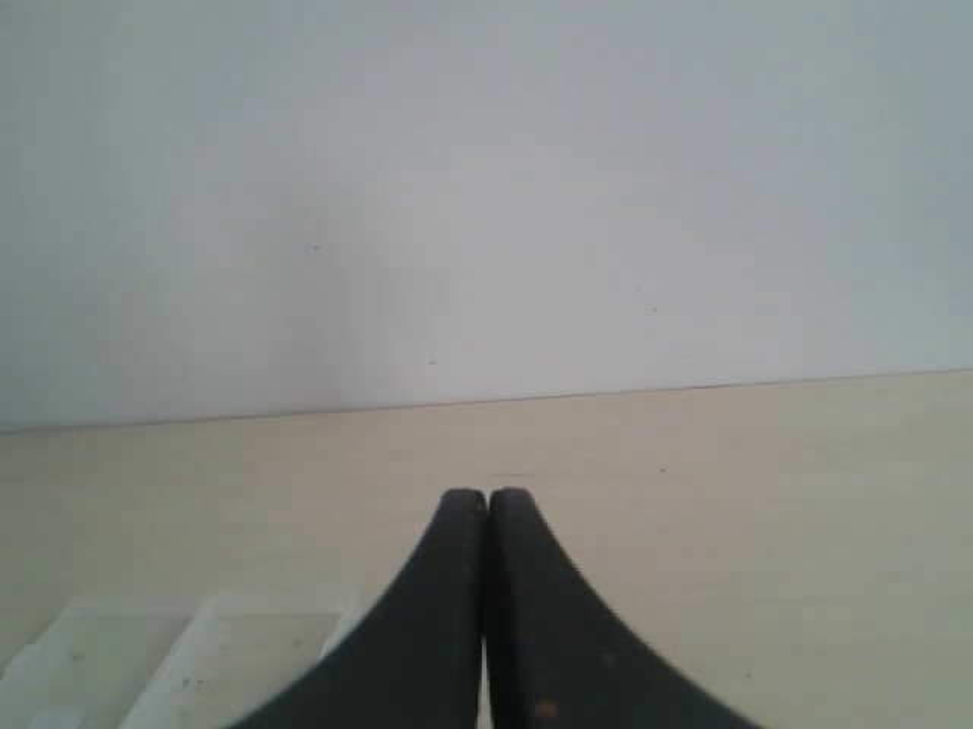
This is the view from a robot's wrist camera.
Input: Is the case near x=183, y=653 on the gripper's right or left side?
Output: Left.
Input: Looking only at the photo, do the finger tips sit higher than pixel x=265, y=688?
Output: Yes.
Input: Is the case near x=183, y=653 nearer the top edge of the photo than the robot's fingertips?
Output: No.
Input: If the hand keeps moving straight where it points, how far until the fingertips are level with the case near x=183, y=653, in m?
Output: 0.242 m.
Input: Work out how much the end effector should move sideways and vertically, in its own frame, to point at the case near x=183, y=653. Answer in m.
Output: Left: 0.169 m, then down: 0.250 m.
